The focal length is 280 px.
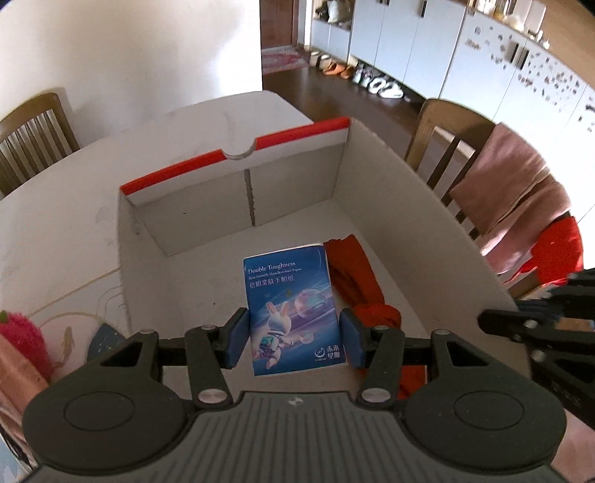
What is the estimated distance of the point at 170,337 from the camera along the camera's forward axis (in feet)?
0.59

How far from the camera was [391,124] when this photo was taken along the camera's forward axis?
1693 millimetres

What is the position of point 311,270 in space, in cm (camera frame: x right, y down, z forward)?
(1.0, 1.3, 15.8)

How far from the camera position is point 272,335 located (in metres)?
0.14

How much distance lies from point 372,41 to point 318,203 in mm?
2205

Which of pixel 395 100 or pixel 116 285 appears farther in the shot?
pixel 395 100

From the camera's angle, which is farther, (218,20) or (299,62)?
(299,62)

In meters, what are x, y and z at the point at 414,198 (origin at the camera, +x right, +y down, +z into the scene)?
(0.092, -0.038, 0.198)

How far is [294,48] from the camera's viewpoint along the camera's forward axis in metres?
2.42

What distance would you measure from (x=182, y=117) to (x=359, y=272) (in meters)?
0.39

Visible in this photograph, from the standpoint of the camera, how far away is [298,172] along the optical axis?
0.26 m

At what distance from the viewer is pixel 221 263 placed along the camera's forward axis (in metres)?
0.27

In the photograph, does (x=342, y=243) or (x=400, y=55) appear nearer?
(x=342, y=243)

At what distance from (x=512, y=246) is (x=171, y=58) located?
1237 mm

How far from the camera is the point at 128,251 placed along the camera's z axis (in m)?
0.16

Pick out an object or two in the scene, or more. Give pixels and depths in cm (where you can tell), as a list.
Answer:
- white cardboard box (372, 156): 22.4 cm
- knotted red cloth (353, 282): 22.8 cm
- blue tissue pack (294, 301): 15.1 cm
- red plush strawberry (22, 338)

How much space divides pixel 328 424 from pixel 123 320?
0.843ft

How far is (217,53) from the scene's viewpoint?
0.91m
